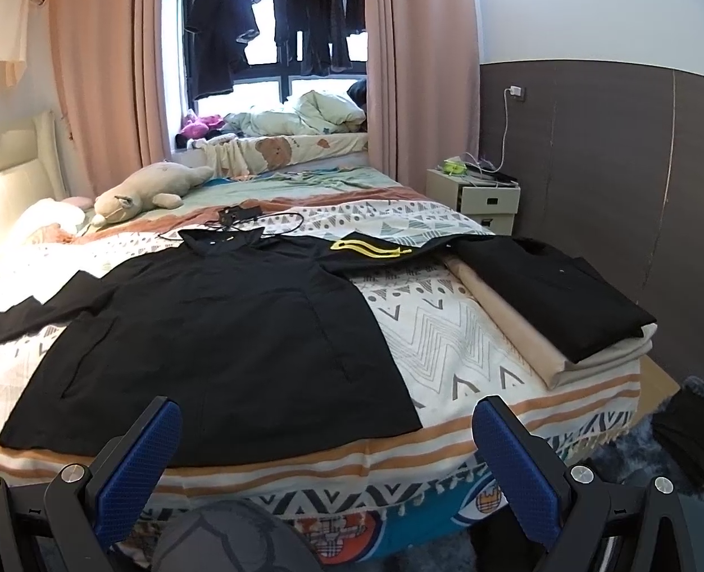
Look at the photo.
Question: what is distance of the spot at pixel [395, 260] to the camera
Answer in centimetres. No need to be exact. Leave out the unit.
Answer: 65

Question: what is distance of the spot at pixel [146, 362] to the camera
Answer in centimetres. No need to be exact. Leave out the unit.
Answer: 41

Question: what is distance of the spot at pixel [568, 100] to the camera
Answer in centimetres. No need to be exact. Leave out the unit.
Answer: 126

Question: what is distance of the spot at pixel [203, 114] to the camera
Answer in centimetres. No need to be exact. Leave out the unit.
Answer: 227

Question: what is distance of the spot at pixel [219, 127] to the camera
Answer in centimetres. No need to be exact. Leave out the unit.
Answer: 208

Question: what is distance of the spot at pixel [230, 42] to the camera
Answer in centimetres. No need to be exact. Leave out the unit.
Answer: 164

